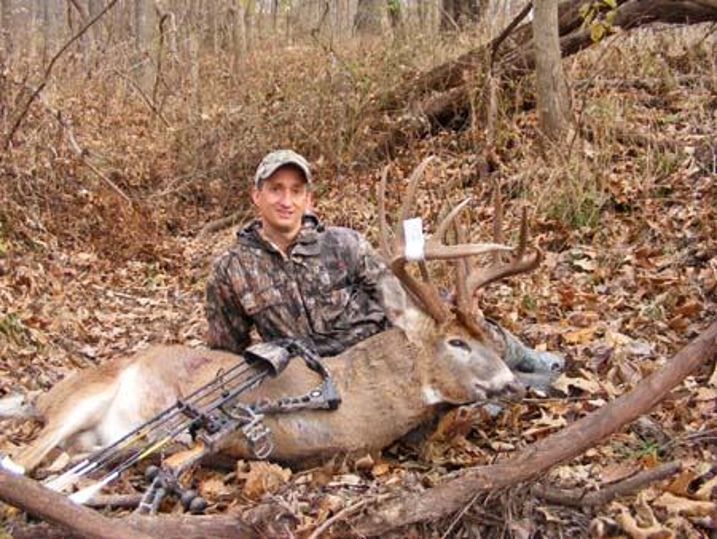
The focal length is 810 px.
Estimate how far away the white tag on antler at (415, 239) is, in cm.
389.5
